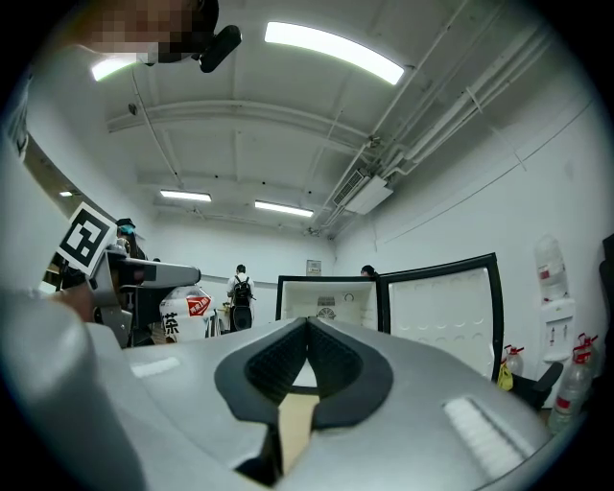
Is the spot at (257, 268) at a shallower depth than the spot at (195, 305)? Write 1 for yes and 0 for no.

0

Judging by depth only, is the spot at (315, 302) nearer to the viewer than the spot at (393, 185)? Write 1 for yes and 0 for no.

1

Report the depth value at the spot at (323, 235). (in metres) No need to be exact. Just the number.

4.8

